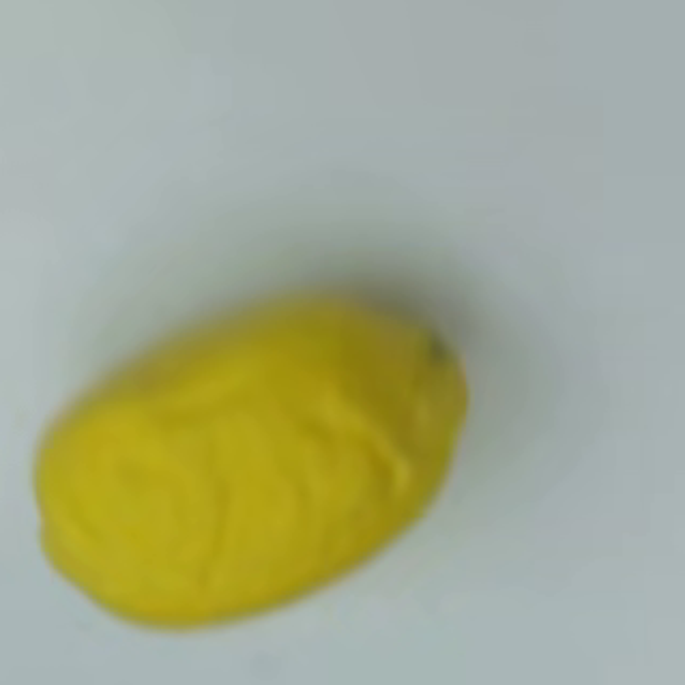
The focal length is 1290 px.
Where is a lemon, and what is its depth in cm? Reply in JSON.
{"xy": [250, 462], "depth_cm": 21.5}
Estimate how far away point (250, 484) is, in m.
0.216
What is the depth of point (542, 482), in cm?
27.4
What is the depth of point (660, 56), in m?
0.248
